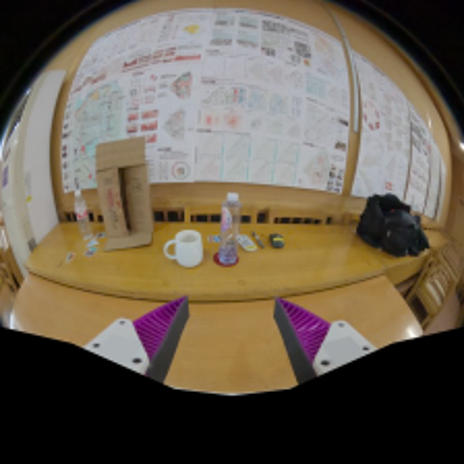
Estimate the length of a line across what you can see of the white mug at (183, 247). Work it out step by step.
Physical size ≈ 11.4 cm
Endpoints: (183, 230), (183, 266)
Size in the image = 266 - 230 = 36 px
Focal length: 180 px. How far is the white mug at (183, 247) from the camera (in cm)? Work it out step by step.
Depth = focal length * physical size / size in the image = 180 * 11.4 / 36 = 57.0 cm
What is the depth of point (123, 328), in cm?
8.4
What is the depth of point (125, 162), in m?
0.552
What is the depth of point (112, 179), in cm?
55.5
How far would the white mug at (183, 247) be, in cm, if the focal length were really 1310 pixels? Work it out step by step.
Depth = focal length * physical size / size in the image = 1310 * 11.4 / 36 = 414.8 cm
